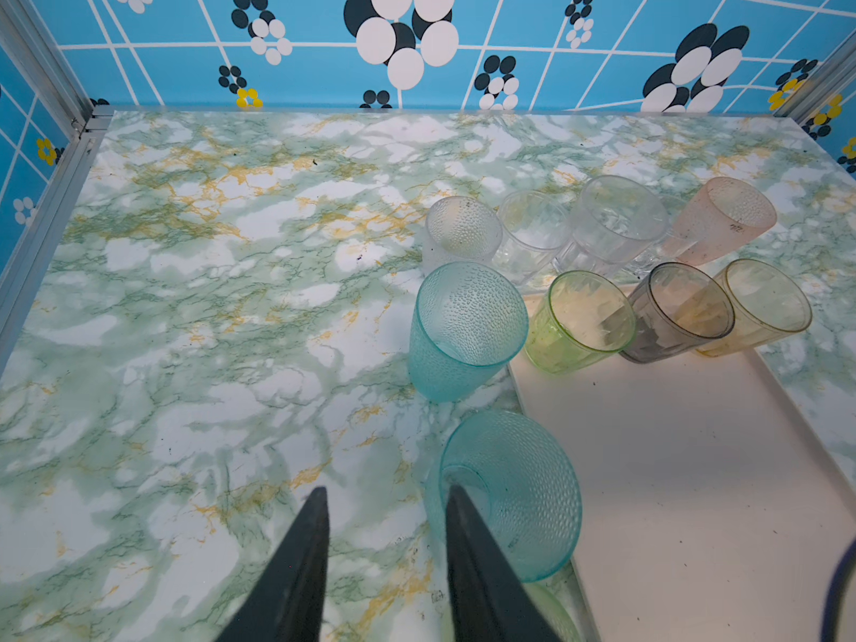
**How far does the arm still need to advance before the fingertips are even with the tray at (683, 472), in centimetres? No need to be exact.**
That'd be 15 centimetres.

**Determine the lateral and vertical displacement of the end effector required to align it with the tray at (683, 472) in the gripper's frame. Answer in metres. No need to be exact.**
It's 0.27 metres to the right and 0.19 metres down in the gripper's frame.

